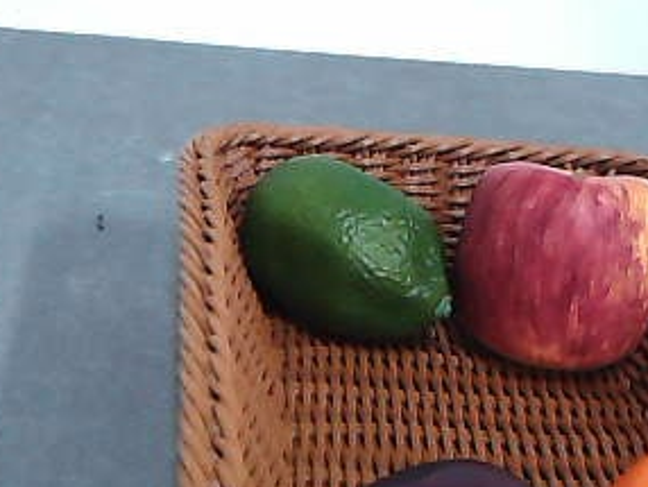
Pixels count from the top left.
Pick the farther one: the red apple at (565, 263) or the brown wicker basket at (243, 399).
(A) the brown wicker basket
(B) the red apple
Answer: (B)
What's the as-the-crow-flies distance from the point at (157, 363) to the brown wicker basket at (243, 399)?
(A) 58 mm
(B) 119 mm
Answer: (B)
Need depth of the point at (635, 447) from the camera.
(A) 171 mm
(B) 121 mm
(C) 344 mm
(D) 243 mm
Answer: (C)
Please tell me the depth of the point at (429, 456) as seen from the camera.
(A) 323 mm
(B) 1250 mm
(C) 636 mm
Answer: (A)
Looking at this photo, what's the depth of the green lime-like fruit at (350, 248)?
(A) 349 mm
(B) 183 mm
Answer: (A)
